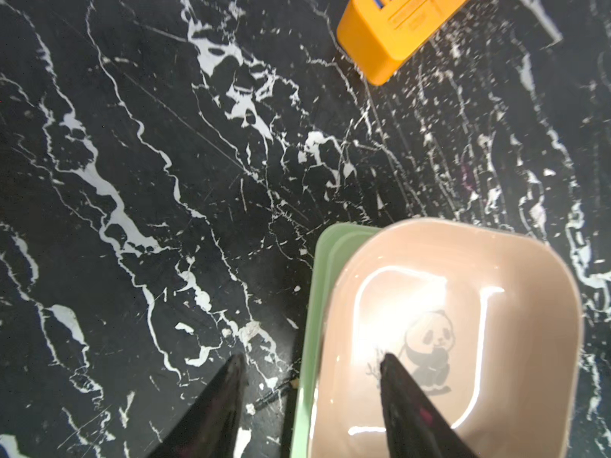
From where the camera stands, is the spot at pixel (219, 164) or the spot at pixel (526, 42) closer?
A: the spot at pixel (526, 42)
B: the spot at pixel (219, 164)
B
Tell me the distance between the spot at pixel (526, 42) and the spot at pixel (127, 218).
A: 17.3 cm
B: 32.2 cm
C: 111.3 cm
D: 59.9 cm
B
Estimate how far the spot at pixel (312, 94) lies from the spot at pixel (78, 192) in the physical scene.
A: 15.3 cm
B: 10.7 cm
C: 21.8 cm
A
